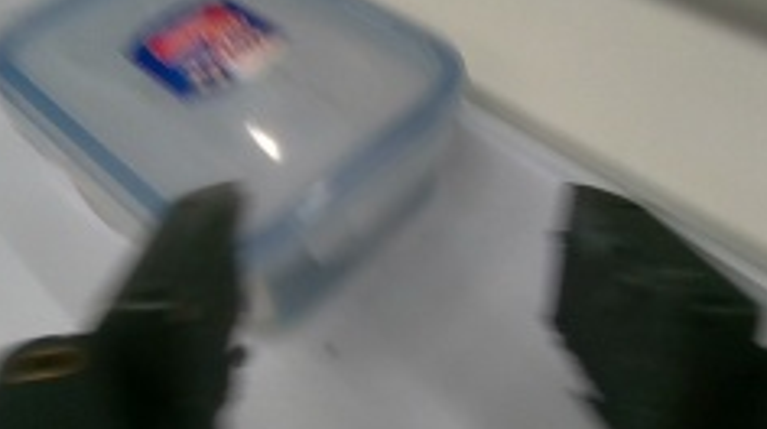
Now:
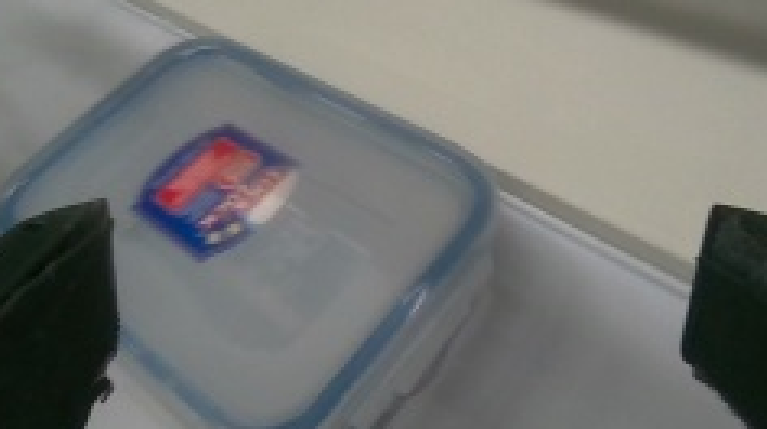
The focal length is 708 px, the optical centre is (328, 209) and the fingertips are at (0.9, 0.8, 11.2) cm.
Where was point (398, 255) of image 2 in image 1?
[365, 113]
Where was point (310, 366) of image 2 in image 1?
[276, 194]
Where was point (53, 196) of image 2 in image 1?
[51, 39]
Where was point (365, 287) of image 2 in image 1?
[332, 136]
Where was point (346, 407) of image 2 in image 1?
[306, 231]
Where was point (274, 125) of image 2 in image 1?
out of view
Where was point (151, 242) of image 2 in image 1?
[136, 80]
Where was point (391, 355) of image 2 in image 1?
[353, 194]
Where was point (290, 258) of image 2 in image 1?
[266, 104]
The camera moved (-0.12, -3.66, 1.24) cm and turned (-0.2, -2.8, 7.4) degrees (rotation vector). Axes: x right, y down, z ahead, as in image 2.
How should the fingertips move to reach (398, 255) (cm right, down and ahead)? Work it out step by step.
In image 1: (365, 113)
Lens distortion: small
With the camera's turn undone = (365, 113) rotated by (0.2, 2.8, -7.4) degrees = (387, 104)
Parallax in y = 104 - 255 = -151 px
Pixels from centre = 104 - 209 = -105 px
Depth = (focal length · move down - pixels from centre · move ahead) / parallax = (708 · (-3.66) - (-105) · 1.24) / (-151) = (-2591.28 - (-130.2)) / (-151) = -2461.08 / (-151) = 16.3 cm
Right of the camera = (x - centre x) · depth / focal length = (398 - 328) · 16.3 / 708 = 1.6 cm
Down from the camera = (y - centre y) · depth / focal length = (255 - 209) · 16.3 / 708 = 1.1 cm
From the fingertips = (right, down, depth) - fingertips = (1.6, 1.1, 16.3) - (0.9, 0.8, 11.2) = (0.7, 0.3, 5.1) cm
If I closed now, would that point be between the fingertips? no
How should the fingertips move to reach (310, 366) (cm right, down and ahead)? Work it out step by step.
In image 1: (276, 194)
Lens distortion: small
With the camera's turn undone = (276, 194) rotated by (0.2, 2.8, -7.4) degrees = (309, 196)
Parallax in y = 196 - 366 = -170 px
Pixels from centre = 196 - 209 = -13 px
Depth = (focal length · move down - pixels from centre · move ahead) / parallax = (708 · (-3.66) - (-13) · 1.24) / (-170) = (-2591.28 - (-16.12)) / (-170) = -2575.16 / (-170) = 15.1 cm
Right of the camera = (x - centre x) · depth / focal length = (310 - 328) · 15.1 / 708 = -0.4 cm
Down from the camera = (y - centre y) · depth / focal length = (366 - 209) · 15.1 / 708 = 3.3 cm
From the fingertips = (right, down, depth) - fingertips = (-0.4, 3.3, 15.1) - (0.9, 0.8, 11.2) = (-1.3, 2.5, 3.9) cm
If I closed now, would that point be between the fingertips? no
